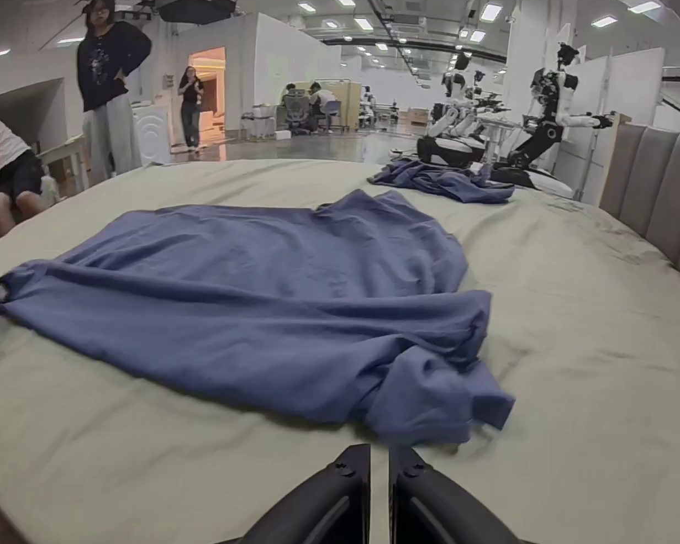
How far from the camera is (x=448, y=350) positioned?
21.1 cm

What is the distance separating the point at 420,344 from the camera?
211mm

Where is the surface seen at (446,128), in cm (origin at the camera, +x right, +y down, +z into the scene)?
(135.1, -197.4, 382.5)

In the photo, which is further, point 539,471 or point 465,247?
point 465,247

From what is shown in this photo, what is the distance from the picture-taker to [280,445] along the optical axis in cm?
16.9

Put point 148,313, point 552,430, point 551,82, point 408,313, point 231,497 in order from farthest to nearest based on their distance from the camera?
1. point 551,82
2. point 148,313
3. point 408,313
4. point 552,430
5. point 231,497

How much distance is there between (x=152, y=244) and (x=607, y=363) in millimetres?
578

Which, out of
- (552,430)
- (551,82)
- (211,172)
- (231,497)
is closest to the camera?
(231,497)

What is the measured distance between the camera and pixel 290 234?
434 millimetres

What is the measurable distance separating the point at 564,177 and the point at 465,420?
164.20 inches

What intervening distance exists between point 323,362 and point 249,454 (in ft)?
0.25

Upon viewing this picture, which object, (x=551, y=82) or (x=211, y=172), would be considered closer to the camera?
(x=211, y=172)

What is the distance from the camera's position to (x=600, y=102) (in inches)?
87.13

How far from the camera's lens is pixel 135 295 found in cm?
30.6

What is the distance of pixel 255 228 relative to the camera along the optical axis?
454 mm

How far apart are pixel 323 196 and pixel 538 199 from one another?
2.127 ft

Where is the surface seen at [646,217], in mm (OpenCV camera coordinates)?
(846, -198, 593)

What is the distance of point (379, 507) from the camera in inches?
5.10

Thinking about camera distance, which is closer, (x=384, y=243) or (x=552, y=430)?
(x=552, y=430)

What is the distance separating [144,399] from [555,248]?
2.003 ft

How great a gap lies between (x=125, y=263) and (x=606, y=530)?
1.847 feet

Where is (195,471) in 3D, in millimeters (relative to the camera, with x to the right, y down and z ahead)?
(-90, 113, 149)

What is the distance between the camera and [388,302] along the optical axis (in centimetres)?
25.2
